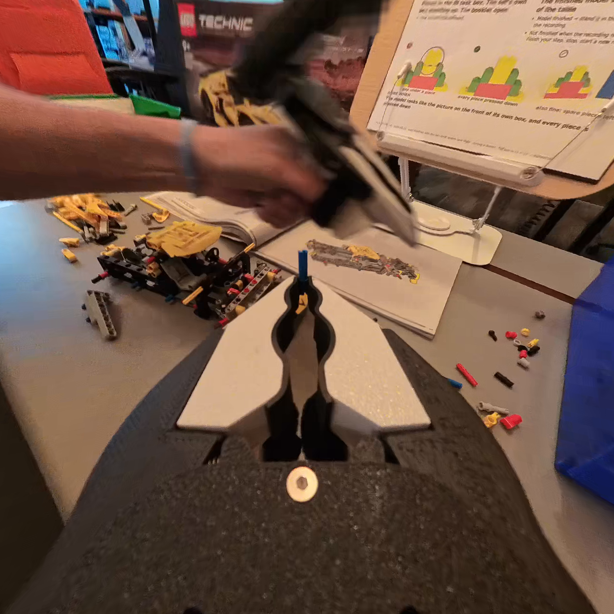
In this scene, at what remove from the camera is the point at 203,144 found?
20.8 cm

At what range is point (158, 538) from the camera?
0.04m

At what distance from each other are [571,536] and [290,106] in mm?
343

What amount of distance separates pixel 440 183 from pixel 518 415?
3.20 meters

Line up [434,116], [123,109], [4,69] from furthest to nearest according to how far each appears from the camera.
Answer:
[4,69] > [123,109] > [434,116]

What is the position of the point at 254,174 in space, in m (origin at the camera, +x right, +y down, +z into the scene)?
(-0.043, -0.109, 0.212)

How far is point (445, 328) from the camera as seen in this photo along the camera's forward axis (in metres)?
0.29

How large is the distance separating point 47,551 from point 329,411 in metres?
0.18

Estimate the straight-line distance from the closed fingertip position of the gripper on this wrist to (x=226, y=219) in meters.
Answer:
0.27

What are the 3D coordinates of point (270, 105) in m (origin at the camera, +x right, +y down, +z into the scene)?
(-0.068, -0.375, 0.479)

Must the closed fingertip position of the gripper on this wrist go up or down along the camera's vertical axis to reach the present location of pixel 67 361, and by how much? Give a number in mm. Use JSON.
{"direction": "down", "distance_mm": 63}

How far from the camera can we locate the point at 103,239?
0.36m

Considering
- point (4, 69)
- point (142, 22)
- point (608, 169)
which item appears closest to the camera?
point (608, 169)

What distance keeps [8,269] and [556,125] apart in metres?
0.64

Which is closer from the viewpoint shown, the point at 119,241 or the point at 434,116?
the point at 434,116

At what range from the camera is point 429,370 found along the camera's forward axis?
7.9 centimetres

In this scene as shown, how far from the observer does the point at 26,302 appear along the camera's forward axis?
0.885 feet

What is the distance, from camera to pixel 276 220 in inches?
10.00

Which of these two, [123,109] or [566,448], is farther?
[123,109]

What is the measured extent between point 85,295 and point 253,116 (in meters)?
0.45

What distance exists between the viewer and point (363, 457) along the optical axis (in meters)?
0.06

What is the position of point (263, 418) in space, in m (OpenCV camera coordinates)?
(-0.011, 0.030, 0.068)

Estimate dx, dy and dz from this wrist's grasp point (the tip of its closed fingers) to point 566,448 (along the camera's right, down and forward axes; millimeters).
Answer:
(196, 122, 42)

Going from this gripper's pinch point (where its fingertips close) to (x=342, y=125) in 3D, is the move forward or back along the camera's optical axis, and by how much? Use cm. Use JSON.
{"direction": "forward", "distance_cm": 4.4}

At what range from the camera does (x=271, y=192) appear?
23.2cm

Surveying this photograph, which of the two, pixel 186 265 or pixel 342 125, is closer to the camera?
pixel 342 125

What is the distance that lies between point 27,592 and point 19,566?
6.06 inches
